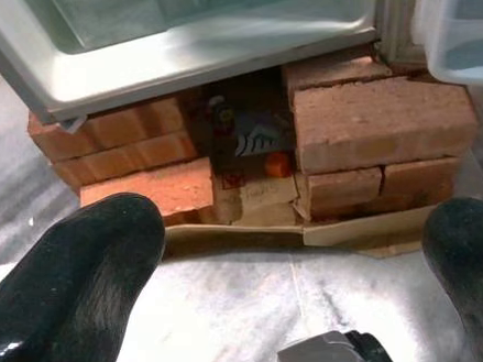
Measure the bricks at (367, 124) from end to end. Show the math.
Actual size ≈ 21.0 cm
Edge pixels: (296, 133), (474, 112)
Apparent size = √((474 − 296)² + (133 − 112)²) = 179 px
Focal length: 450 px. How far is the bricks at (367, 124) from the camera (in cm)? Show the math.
Distance from the camera = focal length × actual size ÷ apparent size = 450 × 21.0 ÷ 179 = 52.8 cm
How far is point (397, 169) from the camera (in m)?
0.576
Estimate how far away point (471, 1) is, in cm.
37.1
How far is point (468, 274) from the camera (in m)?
0.083
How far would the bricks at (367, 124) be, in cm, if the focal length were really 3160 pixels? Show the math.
Distance from the camera = focal length × actual size ÷ apparent size = 3160 × 21.0 ÷ 179 = 370.7 cm
